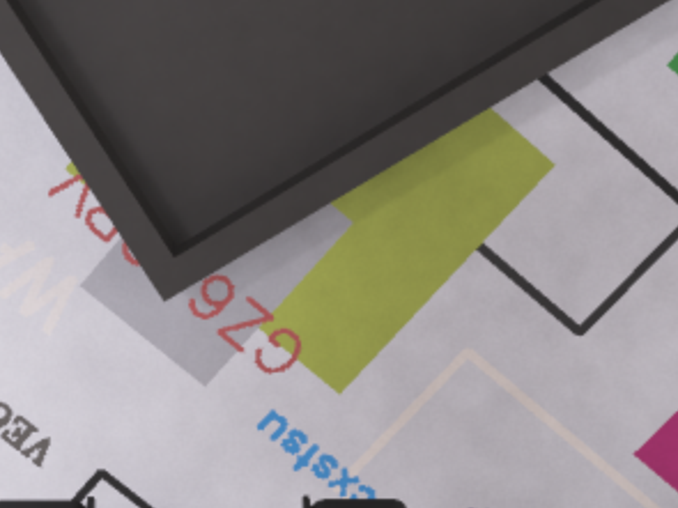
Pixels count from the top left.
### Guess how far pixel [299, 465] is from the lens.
Roughly 24.4 cm.

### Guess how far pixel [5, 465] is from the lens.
Roughly 23.9 cm.

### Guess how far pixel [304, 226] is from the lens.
Roughly 23.1 cm.

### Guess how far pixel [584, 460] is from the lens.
Roughly 24.9 cm.

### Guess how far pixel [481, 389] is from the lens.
Roughly 24.3 cm.

